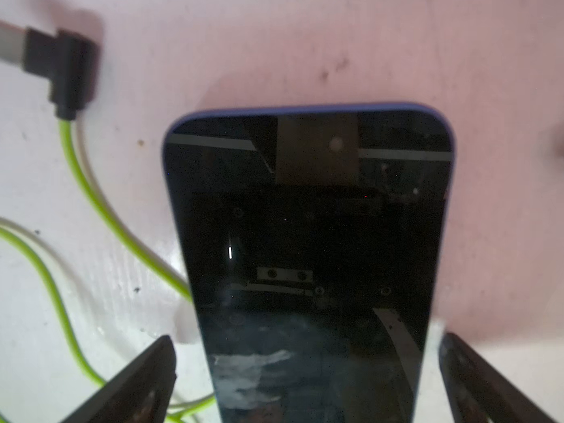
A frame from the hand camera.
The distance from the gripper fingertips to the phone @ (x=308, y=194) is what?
2.2 inches
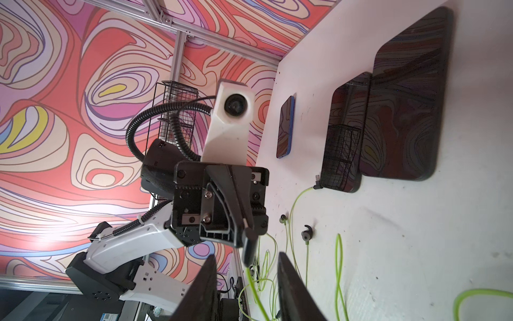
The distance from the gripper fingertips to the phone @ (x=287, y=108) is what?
17.4 inches
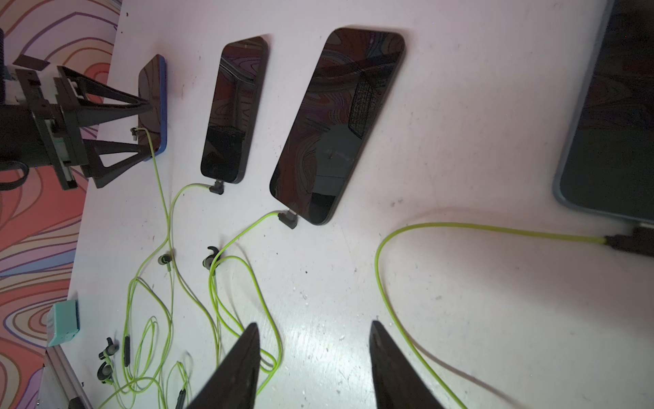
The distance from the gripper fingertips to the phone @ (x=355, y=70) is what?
7.1 inches
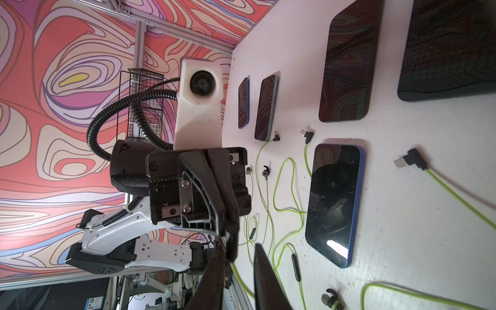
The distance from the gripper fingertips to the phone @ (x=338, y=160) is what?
8.1 inches
